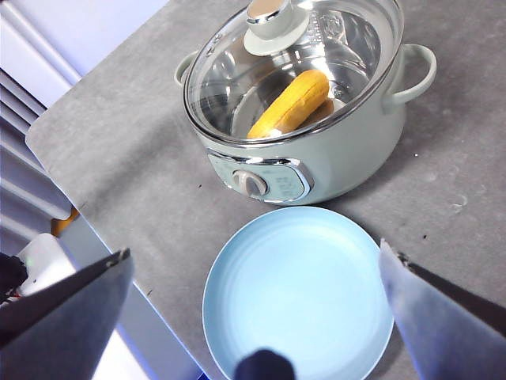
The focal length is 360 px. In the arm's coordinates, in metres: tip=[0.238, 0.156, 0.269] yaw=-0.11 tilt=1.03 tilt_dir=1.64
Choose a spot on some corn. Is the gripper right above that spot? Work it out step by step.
Corn: pixel (303, 96)
Where the gripper would land: (336, 374)
Offset right in the picture ≈ 0.006 m, after correcting for the viewing angle (in raw pixels, the point is left of the landing spot)
Offset up in the picture ≈ 0.279 m
Picture right, in the arm's axes = (cos(yaw), sin(yaw)) = (cos(-0.11), sin(-0.11)) = (0.994, -0.110)
Picture up, in the arm's axes = (-sin(yaw), cos(yaw)) = (0.110, 0.994)
Move = offset right × picture right + offset up × picture up = 0.006 × (0.994, -0.110) + 0.279 × (0.110, 0.994) = (0.037, 0.277) m
Goal = tip + move = (0.238, 0.156) + (0.037, 0.277) = (0.275, 0.433) m
Length of the move = √(0.037² + 0.277²) = 0.279 m
Lined up (within 0.02 m)? 0.279 ≥ 0.02, so no
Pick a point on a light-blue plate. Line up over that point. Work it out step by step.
Light-blue plate: pixel (294, 288)
Where the gripper would land: (336, 374)
Offset right in the picture ≈ -0.034 m
Offset up in the picture ≈ 0.084 m
Picture right, in the arm's axes = (cos(yaw), sin(yaw)) = (cos(-0.11), sin(-0.11)) = (0.994, -0.110)
Picture up, in the arm's axes = (-sin(yaw), cos(yaw)) = (0.110, 0.994)
Move = offset right × picture right + offset up × picture up = -0.034 × (0.994, -0.110) + 0.084 × (0.110, 0.994) = (-0.025, 0.087) m
Goal = tip + move = (0.238, 0.156) + (-0.025, 0.087) = (0.213, 0.243) m
Length of the move = √((-0.025)² + 0.087²) = 0.091 m
Lined up before the move (within 0.02 m)? 0.091 ≥ 0.02, so no
